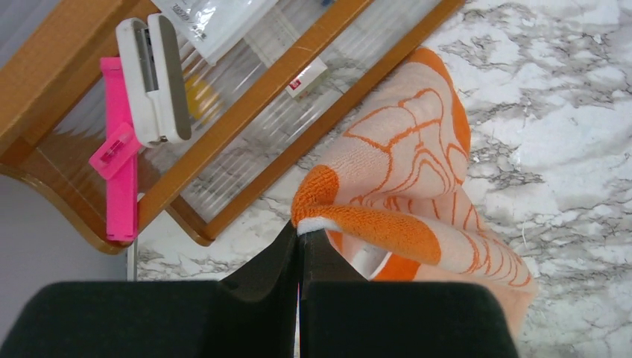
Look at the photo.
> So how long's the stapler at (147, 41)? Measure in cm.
9.8
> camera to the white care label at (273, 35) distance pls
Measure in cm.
37.5
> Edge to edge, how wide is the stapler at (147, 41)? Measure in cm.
4.4
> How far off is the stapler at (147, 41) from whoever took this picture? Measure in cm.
26.1
